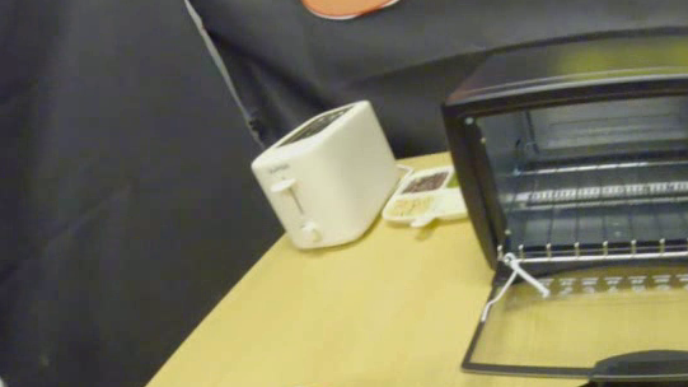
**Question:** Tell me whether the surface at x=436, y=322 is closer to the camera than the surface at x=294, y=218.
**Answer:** Yes

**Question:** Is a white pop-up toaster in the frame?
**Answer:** Yes

